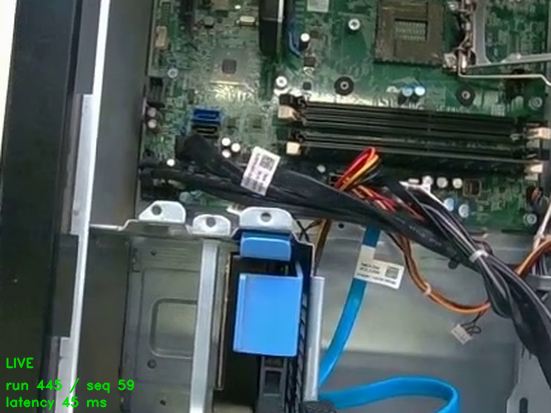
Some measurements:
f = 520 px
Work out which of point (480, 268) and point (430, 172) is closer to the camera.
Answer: Point (480, 268) is closest.
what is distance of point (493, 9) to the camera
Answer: Depth: 32.9 centimetres.
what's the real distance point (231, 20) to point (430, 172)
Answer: Just about 15.3 centimetres.
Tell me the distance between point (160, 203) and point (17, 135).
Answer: Estimated: 4.8 centimetres.
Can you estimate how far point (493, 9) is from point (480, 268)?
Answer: It comes to 17.6 centimetres.
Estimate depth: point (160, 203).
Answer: 17.0 centimetres or so.
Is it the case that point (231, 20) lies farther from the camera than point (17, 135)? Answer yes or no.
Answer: yes
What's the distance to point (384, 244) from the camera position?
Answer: Around 29.6 centimetres.
